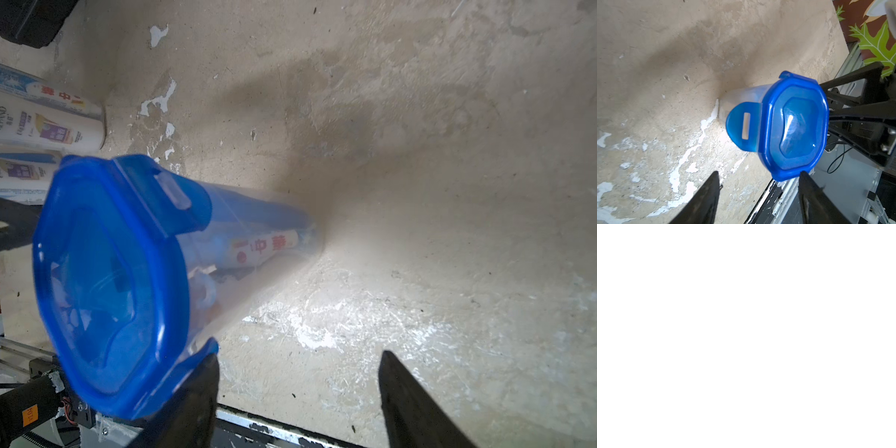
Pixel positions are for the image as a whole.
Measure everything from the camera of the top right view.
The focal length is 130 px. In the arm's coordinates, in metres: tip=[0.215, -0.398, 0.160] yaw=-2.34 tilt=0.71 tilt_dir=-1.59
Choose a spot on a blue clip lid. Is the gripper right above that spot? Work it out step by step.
Blue clip lid: pixel (795, 128)
Going straight down, the gripper lands at: (711, 135)
Error right in the image ≈ 0.037 m
Error up in the image ≈ 0.031 m
Image right, in the arm's axes = (cos(yaw), sin(yaw)) = (cos(-2.34), sin(-2.34)) = (-0.696, -0.718)
Image up, in the arm's axes = (-sin(yaw), cos(yaw)) = (0.718, -0.696)
Move = error right × image right + error up × image up = 0.037 × (-0.696, -0.718) + 0.031 × (0.718, -0.696) = (-0.003, -0.048) m
New position = tip + move = (0.215, -0.398) + (-0.003, -0.048) = (0.212, -0.446) m
Distance to move = √((-0.003)² + (-0.048)²) = 0.048 m
Lined up (within 0.02 m)? 0.048 ≥ 0.02, so no
